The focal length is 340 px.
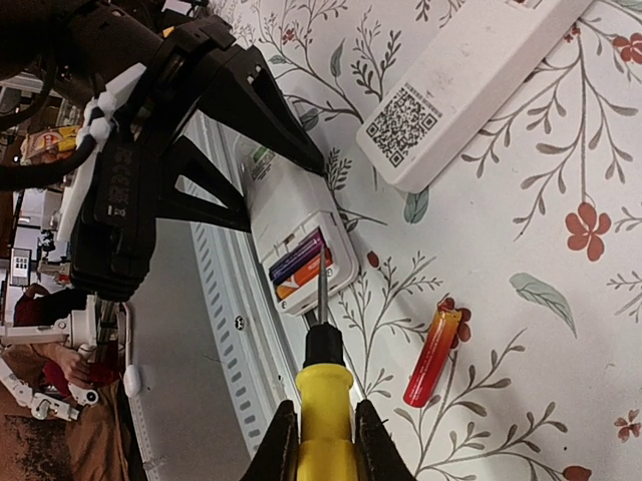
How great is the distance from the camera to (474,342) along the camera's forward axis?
118 mm

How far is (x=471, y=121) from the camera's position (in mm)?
116

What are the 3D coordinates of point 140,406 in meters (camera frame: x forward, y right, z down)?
(0.452, -0.291, 0.269)

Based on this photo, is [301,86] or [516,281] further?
[301,86]

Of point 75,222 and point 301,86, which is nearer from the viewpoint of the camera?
point 75,222

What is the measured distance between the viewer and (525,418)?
98mm

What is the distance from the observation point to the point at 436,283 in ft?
0.440

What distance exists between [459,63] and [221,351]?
0.250 m

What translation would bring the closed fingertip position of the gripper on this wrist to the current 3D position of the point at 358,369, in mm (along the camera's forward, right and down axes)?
(64, 16, 11)

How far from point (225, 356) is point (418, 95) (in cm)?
22.5

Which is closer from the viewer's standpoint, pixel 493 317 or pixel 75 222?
pixel 75 222

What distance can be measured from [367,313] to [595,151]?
0.392 ft

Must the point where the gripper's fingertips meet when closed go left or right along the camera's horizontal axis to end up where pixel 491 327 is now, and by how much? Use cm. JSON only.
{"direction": "right", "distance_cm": 6.1}

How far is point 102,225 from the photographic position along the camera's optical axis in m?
0.088

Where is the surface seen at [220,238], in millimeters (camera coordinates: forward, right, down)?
(270, -83, 0)

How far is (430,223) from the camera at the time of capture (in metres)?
0.139

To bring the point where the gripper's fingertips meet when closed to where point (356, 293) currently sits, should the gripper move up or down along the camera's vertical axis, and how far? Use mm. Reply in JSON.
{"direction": "up", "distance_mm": 26}

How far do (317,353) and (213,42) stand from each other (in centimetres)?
13.5

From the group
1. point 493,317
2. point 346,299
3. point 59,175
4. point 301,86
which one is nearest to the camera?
point 59,175

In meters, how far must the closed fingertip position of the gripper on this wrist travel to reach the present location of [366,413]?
0.021

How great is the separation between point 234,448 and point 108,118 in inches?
9.81

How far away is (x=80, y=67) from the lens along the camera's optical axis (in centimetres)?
11.9

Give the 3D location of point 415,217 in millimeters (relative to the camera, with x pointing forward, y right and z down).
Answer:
(145, 40, -9)

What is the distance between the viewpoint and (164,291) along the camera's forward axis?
1.211 feet

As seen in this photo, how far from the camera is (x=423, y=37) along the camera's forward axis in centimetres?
14.7

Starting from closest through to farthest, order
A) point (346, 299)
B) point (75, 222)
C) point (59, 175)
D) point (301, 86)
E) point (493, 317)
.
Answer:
point (59, 175) → point (75, 222) → point (493, 317) → point (346, 299) → point (301, 86)

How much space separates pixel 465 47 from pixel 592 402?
0.445 feet
